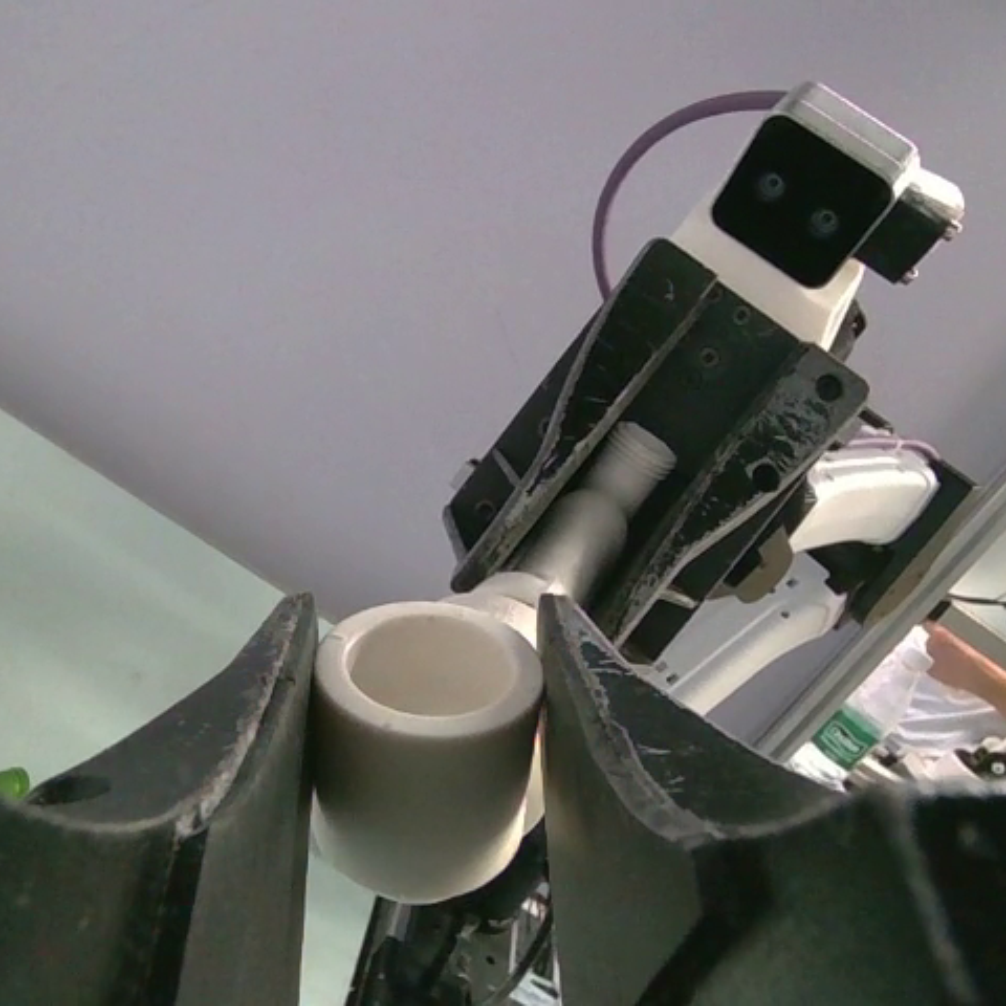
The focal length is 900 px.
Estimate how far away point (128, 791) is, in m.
0.072
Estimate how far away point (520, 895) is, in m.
0.569
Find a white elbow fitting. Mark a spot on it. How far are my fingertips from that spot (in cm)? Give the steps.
Where the fingertips would meet: at (440, 612), depth ≈ 14.9 cm
White elbow fitting: at (426, 671), depth ≈ 13.8 cm
Ahead = object depth - fingertip depth = 13.8 - 14.9 = -1.1 cm
Right of the fingertips ≈ -0.2 cm
Down from the fingertips ≈ 0.8 cm
Total distance = √(ahead² + right² + down²) = √((-1.1)² + (-0.2)² + 0.8²) = 1.4 cm
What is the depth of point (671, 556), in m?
0.211
